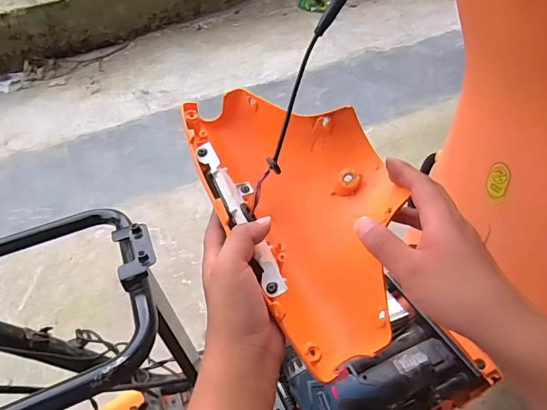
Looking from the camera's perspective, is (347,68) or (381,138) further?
(347,68)

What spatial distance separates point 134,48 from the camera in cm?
201.3

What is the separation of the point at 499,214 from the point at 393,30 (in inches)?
67.43

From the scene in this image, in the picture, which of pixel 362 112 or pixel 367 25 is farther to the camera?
pixel 367 25

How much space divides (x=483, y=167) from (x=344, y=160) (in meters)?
0.296

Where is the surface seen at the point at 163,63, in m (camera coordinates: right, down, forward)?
(-0.504, -0.647, 1.875)

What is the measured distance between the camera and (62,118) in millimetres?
1601

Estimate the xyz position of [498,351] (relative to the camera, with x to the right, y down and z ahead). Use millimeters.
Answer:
(150, 98, 271)

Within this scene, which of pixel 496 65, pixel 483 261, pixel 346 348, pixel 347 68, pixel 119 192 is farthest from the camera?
pixel 347 68

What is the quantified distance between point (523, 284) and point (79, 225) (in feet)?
1.878

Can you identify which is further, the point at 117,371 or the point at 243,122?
the point at 243,122

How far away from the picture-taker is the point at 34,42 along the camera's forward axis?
72.32 inches

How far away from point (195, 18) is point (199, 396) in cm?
218.4

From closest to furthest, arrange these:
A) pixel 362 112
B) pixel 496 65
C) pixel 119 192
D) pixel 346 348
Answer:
pixel 346 348 < pixel 496 65 < pixel 119 192 < pixel 362 112

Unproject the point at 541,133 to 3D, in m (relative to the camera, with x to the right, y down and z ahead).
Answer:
(0.334, -0.090, 0.499)

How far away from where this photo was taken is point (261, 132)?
0.450 metres

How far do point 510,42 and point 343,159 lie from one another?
0.275 metres

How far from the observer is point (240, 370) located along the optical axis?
0.292m

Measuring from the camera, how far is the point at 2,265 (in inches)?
44.05

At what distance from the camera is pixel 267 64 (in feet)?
5.943

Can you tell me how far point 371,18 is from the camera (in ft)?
6.893

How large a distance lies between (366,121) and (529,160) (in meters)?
1.039

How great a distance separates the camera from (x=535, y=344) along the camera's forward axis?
262 mm
